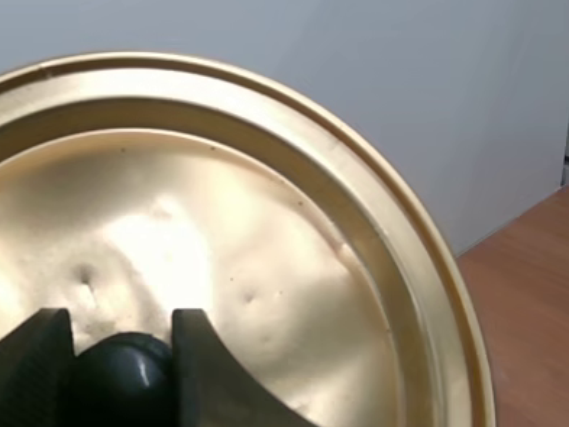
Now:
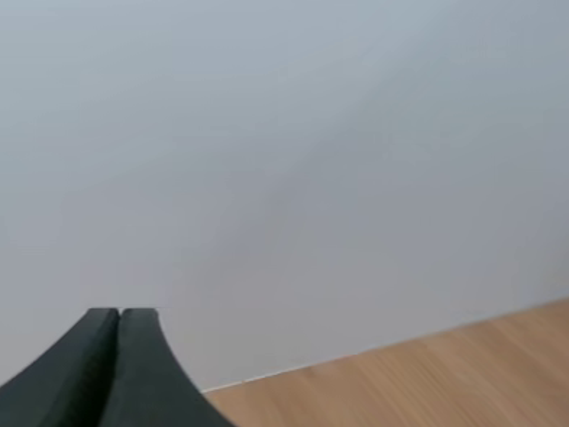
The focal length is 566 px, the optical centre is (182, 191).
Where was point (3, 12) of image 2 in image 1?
out of view
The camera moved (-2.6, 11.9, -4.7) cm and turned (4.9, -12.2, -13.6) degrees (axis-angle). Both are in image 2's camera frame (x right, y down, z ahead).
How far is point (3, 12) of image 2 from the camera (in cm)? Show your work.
Same point in image 1: out of view, so can't triangulate
Estimated depth: about 40.1 cm
